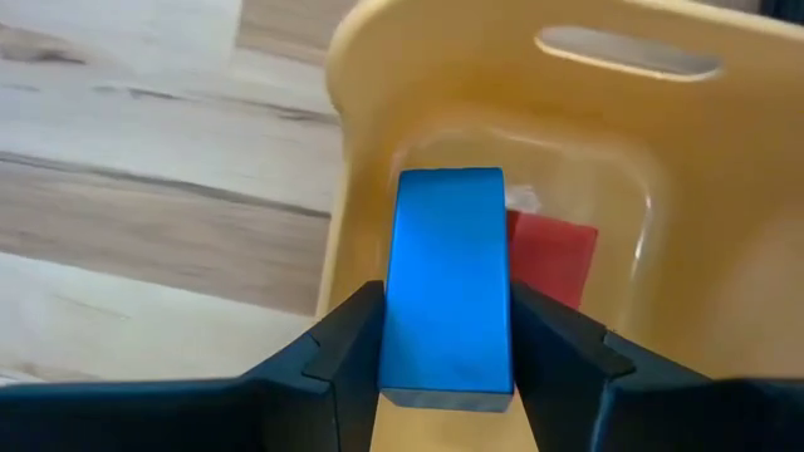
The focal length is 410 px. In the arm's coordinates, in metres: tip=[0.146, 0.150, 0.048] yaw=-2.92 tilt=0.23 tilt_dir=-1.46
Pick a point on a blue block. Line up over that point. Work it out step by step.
Blue block: at (445, 358)
Where the gripper would land: (448, 295)
Gap right in the image ≈ -0.004 m
Gap up in the image ≈ -0.007 m
Image right, in the arm's axes = (cos(yaw), sin(yaw)) = (cos(-2.92), sin(-2.92)) = (-0.976, -0.220)
Image up, in the arm's axes = (-sin(yaw), cos(yaw)) = (0.220, -0.976)
Move = gap right · image right + gap up · image up = -0.004 · (-0.976, -0.220) + (-0.007) · (0.220, -0.976) = (0.002, 0.008) m
New position = tip + move = (0.146, 0.150) + (0.002, 0.008) = (0.148, 0.158) m
Length of the move = √(0.002² + 0.008²) = 0.008 m
Lined up before moving (within 0.02 m)? 0.008 < 0.02, so yes
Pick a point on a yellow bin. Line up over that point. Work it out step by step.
Yellow bin: at (626, 99)
Where the gripper would land: (448, 295)
Gap right in the image ≈ 0.059 m
Gap up in the image ≈ 0.055 m
Image right, in the arm's axes = (cos(yaw), sin(yaw)) = (cos(-2.92), sin(-2.92)) = (-0.976, -0.220)
Image up, in the arm's axes = (-sin(yaw), cos(yaw)) = (0.220, -0.976)
Move = gap right · image right + gap up · image up = 0.059 · (-0.976, -0.220) + 0.055 · (0.220, -0.976) = (-0.045, -0.067) m
New position = tip + move = (0.146, 0.150) + (-0.045, -0.067) = (0.101, 0.083) m
Length of the move = √((-0.045)² + (-0.067)²) = 0.081 m
Lined up before moving (within 0.02 m)? 0.081 ≥ 0.02, so no
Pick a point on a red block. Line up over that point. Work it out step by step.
Red block: at (550, 244)
Where the gripper would land: (448, 295)
Gap right in the image ≈ 0.039 m
Gap up in the image ≈ 0.009 m
Image right, in the arm's axes = (cos(yaw), sin(yaw)) = (cos(-2.92), sin(-2.92)) = (-0.976, -0.220)
Image up, in the arm's axes = (-sin(yaw), cos(yaw)) = (0.220, -0.976)
Move = gap right · image right + gap up · image up = 0.039 · (-0.976, -0.220) + 0.009 · (0.220, -0.976) = (-0.036, -0.017) m
New position = tip + move = (0.146, 0.150) + (-0.036, -0.017) = (0.110, 0.133) m
Length of the move = √((-0.036)² + (-0.017)²) = 0.040 m
Lined up before moving (within 0.02 m)? 0.040 ≥ 0.02, so no
